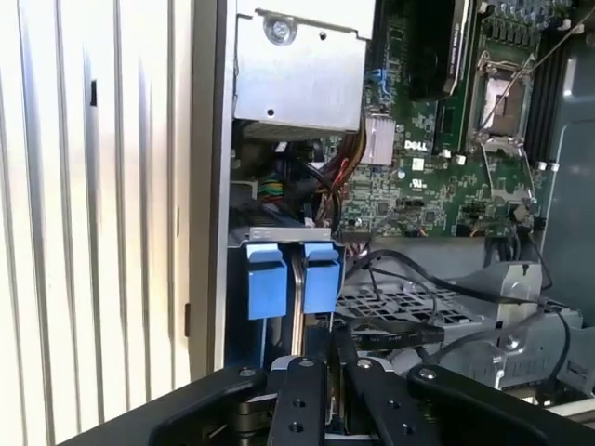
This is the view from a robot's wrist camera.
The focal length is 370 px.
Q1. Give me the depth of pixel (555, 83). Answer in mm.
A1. 402 millimeters

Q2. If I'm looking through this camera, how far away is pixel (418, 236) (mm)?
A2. 383 millimeters

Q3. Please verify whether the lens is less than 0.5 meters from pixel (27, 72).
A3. yes

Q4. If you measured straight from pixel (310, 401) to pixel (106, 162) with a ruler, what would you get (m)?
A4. 0.285 meters

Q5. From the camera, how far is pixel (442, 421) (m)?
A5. 0.090 meters

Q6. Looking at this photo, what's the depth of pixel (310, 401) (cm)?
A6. 8.4 centimeters

